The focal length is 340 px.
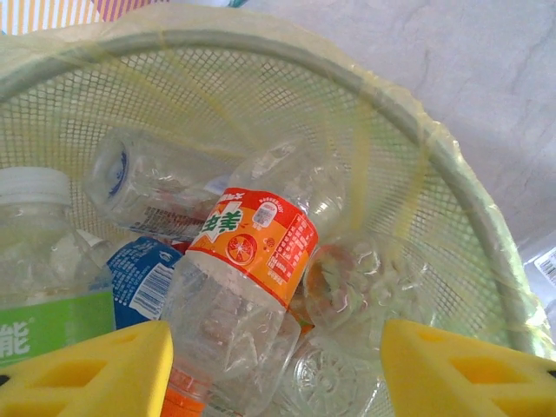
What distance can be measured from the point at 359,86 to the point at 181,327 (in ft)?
0.42

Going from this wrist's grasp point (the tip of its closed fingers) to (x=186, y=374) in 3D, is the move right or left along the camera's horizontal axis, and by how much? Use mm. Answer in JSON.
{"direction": "left", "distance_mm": 39}

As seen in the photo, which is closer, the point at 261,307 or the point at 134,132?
the point at 261,307

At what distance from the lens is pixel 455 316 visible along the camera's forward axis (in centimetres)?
13.9

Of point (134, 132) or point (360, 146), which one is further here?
point (134, 132)

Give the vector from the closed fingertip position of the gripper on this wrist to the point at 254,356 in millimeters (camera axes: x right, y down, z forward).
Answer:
(-10, 34, 68)

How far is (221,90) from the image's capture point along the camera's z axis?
0.17 metres

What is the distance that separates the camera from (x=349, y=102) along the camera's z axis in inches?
5.50

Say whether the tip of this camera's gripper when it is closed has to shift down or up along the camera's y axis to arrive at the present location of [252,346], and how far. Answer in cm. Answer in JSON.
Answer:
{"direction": "down", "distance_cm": 2.8}

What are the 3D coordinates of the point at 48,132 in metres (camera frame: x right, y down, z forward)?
(-0.115, -0.040, 0.173)

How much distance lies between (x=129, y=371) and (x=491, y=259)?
123 millimetres

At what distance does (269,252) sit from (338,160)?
5.6 centimetres

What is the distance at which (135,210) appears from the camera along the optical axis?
0.573 feet

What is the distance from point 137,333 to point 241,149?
0.15 metres

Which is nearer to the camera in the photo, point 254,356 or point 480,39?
point 254,356

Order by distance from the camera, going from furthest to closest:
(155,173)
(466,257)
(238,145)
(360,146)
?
1. (238,145)
2. (155,173)
3. (360,146)
4. (466,257)

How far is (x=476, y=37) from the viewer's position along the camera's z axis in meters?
0.48

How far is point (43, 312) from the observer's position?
13.9 cm

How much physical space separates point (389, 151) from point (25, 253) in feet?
0.53

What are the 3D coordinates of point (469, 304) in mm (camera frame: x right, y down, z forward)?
(76, 37, 132)

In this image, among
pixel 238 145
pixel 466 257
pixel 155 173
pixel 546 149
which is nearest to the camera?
pixel 466 257

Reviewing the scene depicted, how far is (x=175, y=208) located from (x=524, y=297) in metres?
0.15

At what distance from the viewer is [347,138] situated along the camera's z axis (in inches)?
6.01

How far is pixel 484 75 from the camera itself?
0.47m

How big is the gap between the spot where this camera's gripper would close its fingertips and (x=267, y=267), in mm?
63

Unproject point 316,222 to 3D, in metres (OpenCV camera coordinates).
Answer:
(0.023, 0.007, 0.177)

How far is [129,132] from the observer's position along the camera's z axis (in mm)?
191
